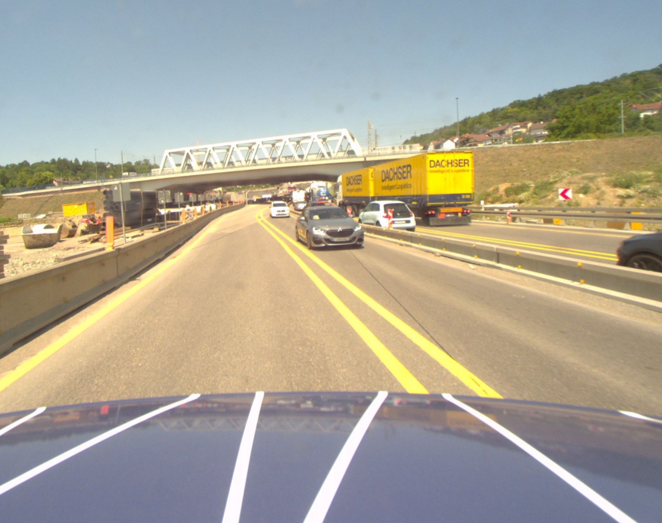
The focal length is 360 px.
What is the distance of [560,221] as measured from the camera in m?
19.8

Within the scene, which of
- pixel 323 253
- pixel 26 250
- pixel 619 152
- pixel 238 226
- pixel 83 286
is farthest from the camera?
pixel 619 152

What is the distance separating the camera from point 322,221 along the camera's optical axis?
13538 mm

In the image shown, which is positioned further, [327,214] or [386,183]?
[386,183]

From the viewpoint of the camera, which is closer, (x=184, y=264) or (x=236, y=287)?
(x=236, y=287)

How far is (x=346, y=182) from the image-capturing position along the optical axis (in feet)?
111

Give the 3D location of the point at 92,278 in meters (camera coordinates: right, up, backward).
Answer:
(-4.34, -0.36, -6.03)

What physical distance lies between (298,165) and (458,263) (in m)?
59.6

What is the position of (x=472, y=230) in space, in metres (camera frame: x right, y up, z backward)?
(6.43, 1.56, -18.79)

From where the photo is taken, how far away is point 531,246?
13.2m

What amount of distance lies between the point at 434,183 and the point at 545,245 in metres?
6.85

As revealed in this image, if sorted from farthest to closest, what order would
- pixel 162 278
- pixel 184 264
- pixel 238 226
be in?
pixel 238 226, pixel 184 264, pixel 162 278

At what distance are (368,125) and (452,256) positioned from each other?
2839 inches

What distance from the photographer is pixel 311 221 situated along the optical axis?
13.8 meters

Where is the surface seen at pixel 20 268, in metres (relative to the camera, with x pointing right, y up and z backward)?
(-12.01, -0.42, -12.25)

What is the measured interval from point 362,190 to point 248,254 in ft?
62.2

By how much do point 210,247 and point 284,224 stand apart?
39.7ft

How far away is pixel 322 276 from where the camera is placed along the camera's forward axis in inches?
338

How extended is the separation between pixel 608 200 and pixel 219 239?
30.1 m

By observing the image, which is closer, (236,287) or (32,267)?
(236,287)

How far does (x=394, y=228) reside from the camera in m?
16.2

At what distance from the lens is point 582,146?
53.2m

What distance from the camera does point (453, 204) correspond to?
1952 cm
